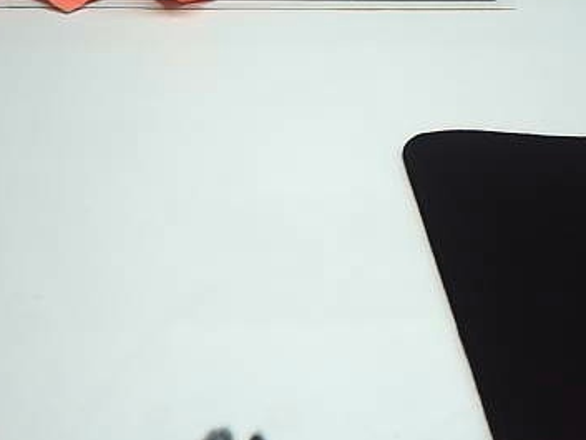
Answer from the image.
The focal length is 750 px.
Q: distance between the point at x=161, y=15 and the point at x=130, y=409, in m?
approx. 0.358 m
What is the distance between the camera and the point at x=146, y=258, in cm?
approx. 34.1 cm
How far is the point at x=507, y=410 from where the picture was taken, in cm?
approx. 27.5 cm
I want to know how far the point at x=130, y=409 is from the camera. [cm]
approx. 27.7 cm
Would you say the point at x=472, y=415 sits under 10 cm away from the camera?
no
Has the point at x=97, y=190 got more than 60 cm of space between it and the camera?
no
